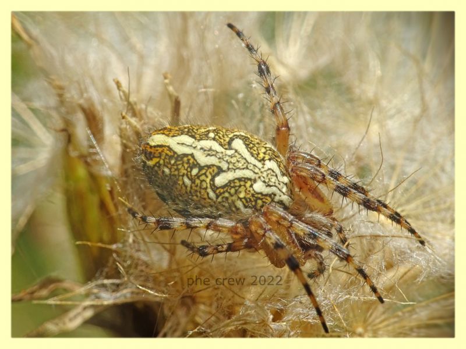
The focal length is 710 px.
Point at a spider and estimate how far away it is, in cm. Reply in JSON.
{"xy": [254, 191], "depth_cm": 4.3}
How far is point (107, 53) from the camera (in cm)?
5.1
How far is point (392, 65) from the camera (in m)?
0.054
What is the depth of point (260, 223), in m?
0.043
